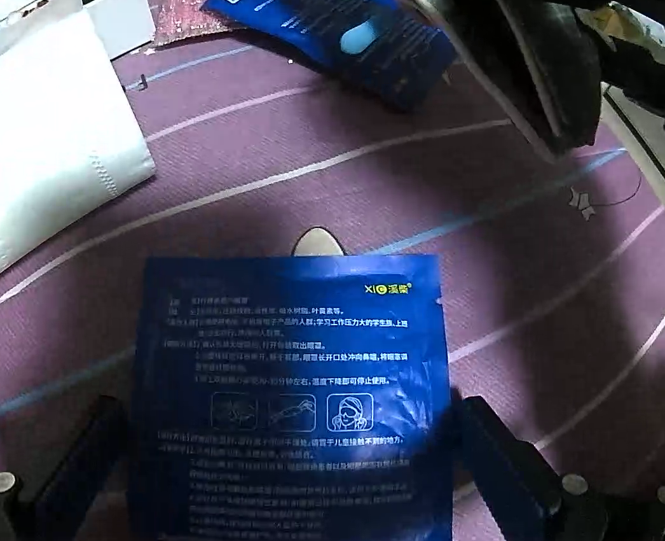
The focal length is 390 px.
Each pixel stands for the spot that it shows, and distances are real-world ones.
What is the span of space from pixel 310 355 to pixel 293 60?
143 millimetres

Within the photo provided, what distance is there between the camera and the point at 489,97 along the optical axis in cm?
17.7

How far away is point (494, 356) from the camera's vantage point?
124mm

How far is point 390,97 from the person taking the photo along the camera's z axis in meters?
0.162

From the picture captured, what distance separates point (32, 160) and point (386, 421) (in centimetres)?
13.0

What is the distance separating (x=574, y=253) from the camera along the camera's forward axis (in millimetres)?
145

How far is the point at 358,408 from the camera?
0.348 feet

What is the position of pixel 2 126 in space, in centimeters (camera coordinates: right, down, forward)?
(-9.6, -4.5, 7.9)

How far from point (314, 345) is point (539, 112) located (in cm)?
9.3

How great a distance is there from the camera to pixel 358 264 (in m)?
0.126

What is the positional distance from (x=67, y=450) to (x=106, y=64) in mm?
108

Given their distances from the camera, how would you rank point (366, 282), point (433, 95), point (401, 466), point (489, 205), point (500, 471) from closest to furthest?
point (500, 471) < point (401, 466) < point (366, 282) < point (489, 205) < point (433, 95)

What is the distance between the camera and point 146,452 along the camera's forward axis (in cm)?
9.4

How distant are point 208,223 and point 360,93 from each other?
9.2cm

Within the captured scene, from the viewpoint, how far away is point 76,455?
0.230 feet

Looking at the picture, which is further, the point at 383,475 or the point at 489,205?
the point at 489,205

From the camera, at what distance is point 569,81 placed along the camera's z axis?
0.083m

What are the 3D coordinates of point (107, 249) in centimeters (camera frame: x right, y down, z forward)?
(-8.1, -0.8, 12.4)

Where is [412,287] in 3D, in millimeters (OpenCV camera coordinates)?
(26, 5, 124)

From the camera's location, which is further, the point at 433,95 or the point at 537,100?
the point at 433,95

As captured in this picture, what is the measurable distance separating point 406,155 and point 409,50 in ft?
0.231

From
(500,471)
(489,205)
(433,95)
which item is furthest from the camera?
(433,95)

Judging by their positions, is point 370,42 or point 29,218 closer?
point 29,218
